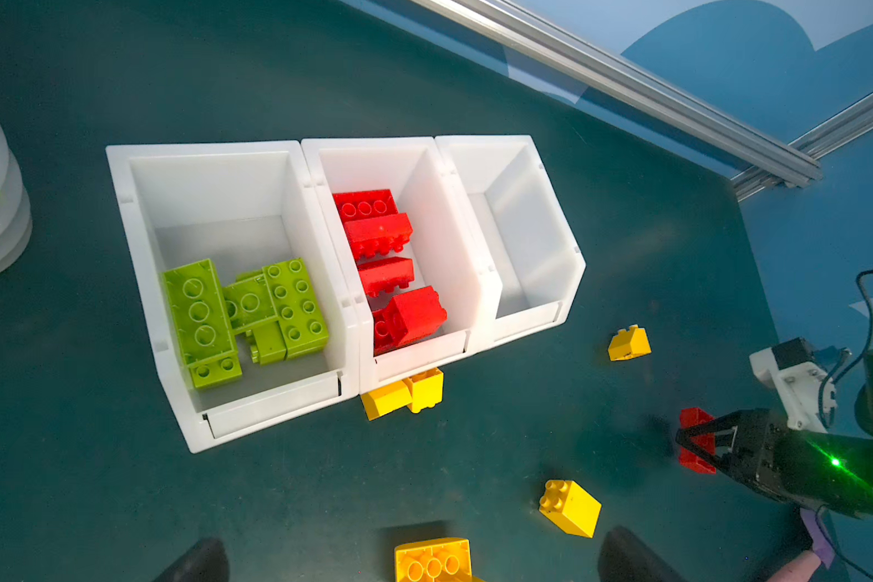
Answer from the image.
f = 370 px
Input: If the yellow sloped lego located at <434, 570> and the yellow brick located at <571, 507> swapped places, which one would move rightward in the picture, the yellow sloped lego located at <434, 570> or the yellow brick located at <571, 507>?
A: the yellow brick
B: the yellow sloped lego
Output: B
Input: For the yellow brick located at <571, 507> to be kept by the crop, which half of the frame should be trimmed off, left or right?
A: left
B: right
Output: A
